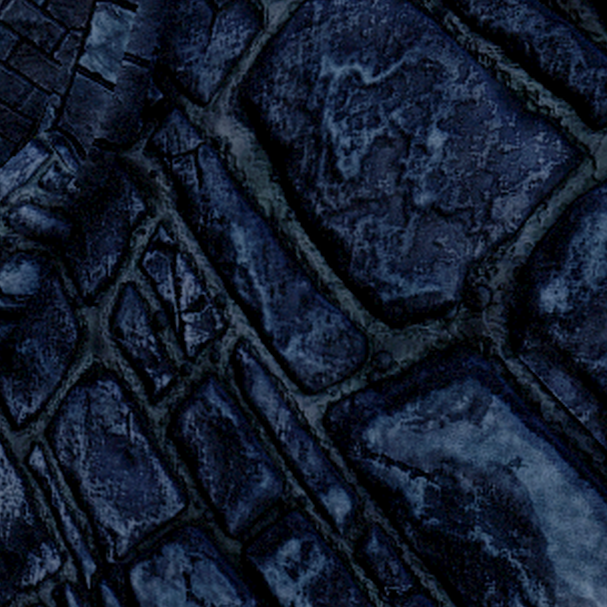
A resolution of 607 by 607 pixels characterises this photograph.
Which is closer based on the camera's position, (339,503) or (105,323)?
(339,503)

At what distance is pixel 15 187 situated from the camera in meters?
2.09

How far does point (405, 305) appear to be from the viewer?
1.59 metres

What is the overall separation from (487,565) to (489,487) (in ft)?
0.56

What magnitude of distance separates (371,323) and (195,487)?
28.3 inches

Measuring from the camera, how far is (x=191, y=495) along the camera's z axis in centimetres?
185

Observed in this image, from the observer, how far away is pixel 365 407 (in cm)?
162

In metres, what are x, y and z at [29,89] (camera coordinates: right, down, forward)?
(-1.91, -1.49, 4.35)

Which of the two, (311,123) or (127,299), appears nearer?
(311,123)

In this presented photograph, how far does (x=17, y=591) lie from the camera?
2172 millimetres

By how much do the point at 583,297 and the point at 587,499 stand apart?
0.42 m

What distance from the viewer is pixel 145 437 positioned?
1950mm

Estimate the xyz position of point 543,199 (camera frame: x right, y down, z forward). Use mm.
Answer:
(535, -234, 1451)

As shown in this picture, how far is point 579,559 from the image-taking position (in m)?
1.37

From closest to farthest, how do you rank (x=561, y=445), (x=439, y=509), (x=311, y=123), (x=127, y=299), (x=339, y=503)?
(x=561, y=445)
(x=439, y=509)
(x=339, y=503)
(x=311, y=123)
(x=127, y=299)

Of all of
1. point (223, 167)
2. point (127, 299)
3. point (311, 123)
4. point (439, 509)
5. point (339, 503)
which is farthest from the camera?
point (127, 299)

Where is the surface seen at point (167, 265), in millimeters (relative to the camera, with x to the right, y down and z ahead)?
(-422, -119, 1957)

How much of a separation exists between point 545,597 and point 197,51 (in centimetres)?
174

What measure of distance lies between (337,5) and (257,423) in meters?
1.16

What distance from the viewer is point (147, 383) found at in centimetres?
196

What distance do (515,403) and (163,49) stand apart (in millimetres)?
1505

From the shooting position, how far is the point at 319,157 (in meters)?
1.73

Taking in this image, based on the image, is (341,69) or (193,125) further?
(193,125)
